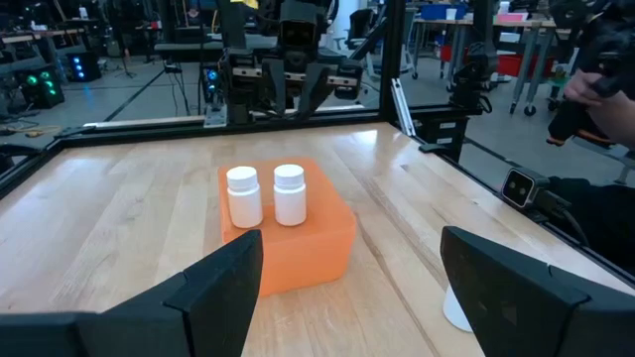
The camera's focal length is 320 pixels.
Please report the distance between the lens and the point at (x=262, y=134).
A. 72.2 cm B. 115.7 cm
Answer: A
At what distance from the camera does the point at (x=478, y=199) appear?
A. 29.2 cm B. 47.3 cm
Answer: B
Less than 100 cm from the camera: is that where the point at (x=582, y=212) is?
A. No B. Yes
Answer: B
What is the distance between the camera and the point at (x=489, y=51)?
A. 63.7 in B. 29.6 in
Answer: B
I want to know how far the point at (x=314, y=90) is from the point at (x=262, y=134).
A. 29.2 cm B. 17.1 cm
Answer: A
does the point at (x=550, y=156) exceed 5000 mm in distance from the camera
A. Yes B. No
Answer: B
